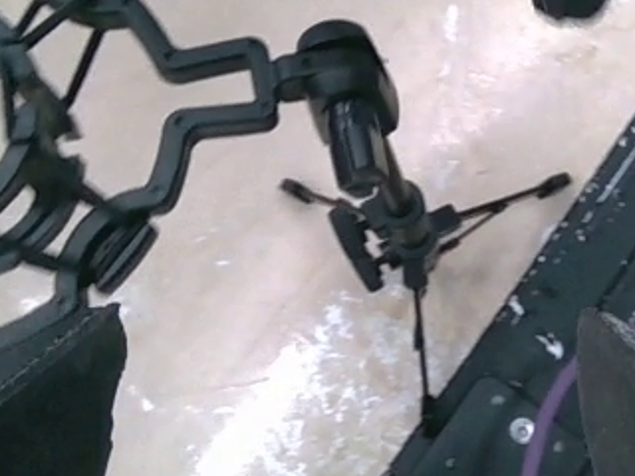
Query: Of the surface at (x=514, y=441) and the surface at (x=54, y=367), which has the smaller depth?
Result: The surface at (x=54, y=367).
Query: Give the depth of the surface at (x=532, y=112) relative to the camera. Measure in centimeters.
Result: Approximately 48 cm.
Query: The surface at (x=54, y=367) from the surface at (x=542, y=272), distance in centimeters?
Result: Approximately 38 cm.
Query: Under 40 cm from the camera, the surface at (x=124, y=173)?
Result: No.
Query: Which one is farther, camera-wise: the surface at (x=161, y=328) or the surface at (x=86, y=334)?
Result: The surface at (x=161, y=328).
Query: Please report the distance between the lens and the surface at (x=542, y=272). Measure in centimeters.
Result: Approximately 47 cm.
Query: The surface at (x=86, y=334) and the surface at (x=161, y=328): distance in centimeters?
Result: Approximately 38 cm.
